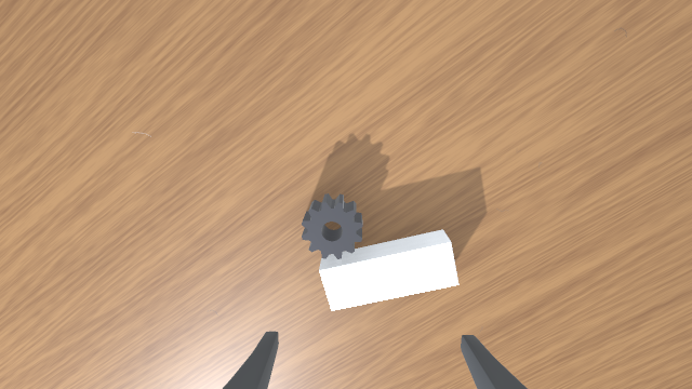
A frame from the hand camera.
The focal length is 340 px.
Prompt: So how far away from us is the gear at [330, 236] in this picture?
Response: 8.5 inches

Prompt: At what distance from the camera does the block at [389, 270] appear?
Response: 8.4 inches

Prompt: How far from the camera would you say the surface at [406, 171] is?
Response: 8.5 inches

